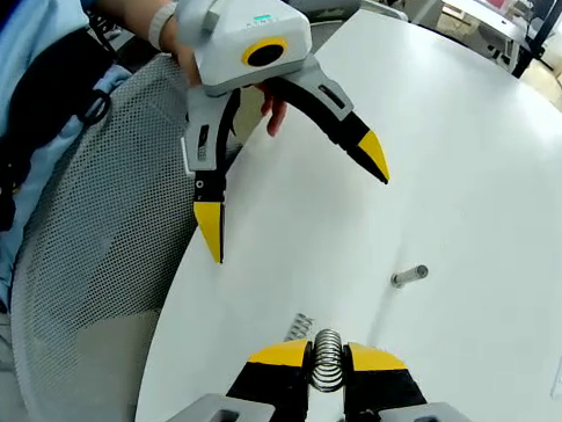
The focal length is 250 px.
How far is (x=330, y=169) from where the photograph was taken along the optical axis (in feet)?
0.928

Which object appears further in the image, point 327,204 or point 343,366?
point 327,204

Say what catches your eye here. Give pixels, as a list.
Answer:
- mesh chair (101,219)

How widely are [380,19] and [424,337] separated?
0.689 meters

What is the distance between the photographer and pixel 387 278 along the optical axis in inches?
9.03

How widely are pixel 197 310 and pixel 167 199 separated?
0.131 m

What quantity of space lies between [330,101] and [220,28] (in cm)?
10.8

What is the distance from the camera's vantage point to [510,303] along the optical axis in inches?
7.58

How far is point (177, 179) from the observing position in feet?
0.909

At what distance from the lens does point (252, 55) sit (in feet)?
0.401

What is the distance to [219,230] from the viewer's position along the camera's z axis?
0.581 ft

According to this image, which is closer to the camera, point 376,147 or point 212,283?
point 376,147

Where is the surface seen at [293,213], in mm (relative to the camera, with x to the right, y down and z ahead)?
(14, 3, 266)

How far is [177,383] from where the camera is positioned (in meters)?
0.206

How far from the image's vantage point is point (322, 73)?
0.590 ft

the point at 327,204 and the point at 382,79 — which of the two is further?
the point at 382,79

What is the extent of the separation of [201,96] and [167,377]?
11.02 inches

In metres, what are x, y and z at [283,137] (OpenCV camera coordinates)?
(0.001, -0.094, 0.307)
